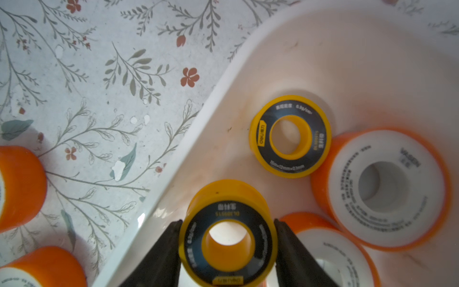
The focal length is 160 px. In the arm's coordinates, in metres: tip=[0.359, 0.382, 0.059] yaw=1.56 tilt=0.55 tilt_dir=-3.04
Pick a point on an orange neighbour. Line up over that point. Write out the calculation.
Orange neighbour: pixel (330, 248)
Spot straight below the gripper: (231, 209)
Gap right in the image ≈ 0.065 m
Gap up in the image ≈ -0.013 m
Image right, in the arm's axes = (cos(yaw), sin(yaw)) = (cos(1.56), sin(1.56)) = (0.011, 1.000)
Image up, in the arm's axes = (-sin(yaw), cos(yaw)) = (-1.000, 0.011)
Move = gap right * image right + gap up * image up = 0.065 * (0.011, 1.000) + (-0.013) * (-1.000, 0.011) = (0.014, 0.065) m
Target = tip + move = (0.359, 0.382) + (0.014, 0.065) = (0.373, 0.447) m
Length of the move = sqrt(0.014^2 + 0.065^2) = 0.066 m
Lined up already (within 0.02 m)? 0.066 >= 0.02, so no
